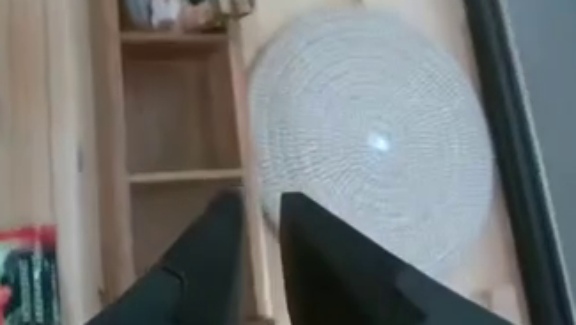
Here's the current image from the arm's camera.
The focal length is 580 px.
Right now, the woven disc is 30 cm from the gripper tips.
